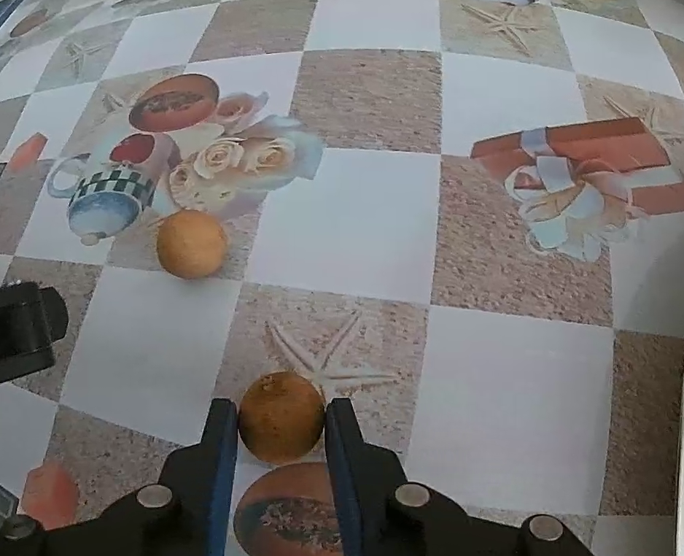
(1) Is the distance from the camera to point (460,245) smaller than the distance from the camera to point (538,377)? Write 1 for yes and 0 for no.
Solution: 0
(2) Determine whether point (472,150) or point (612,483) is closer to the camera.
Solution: Point (612,483).
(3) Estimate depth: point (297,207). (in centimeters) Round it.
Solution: Approximately 17 centimetres.
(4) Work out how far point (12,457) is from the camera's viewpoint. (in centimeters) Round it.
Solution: Approximately 14 centimetres.
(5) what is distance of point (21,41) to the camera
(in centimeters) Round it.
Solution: Approximately 29 centimetres.
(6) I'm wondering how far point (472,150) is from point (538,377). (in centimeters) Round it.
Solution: Approximately 9 centimetres.
